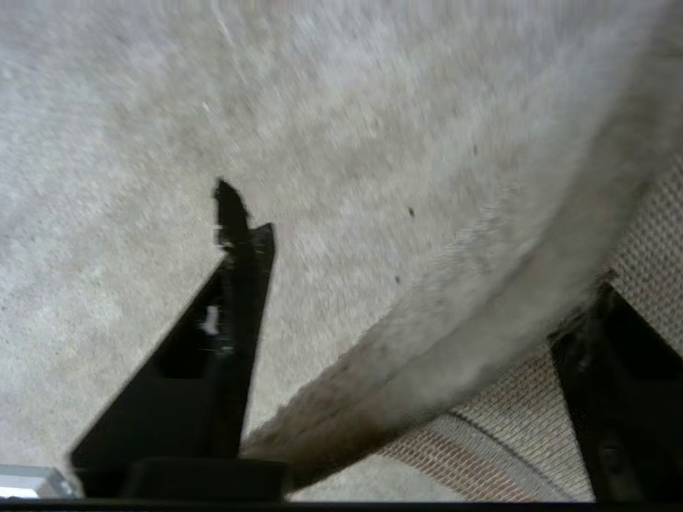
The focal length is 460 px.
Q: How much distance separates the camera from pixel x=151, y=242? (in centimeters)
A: 35.3 centimeters
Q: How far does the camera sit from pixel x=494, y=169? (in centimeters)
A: 25.4 centimeters
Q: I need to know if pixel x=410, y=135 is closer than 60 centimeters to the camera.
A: yep
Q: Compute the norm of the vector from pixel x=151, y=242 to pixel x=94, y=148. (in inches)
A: 3.0 inches
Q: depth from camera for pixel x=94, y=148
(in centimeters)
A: 33.1 centimeters
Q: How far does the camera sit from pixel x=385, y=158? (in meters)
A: 0.271 meters
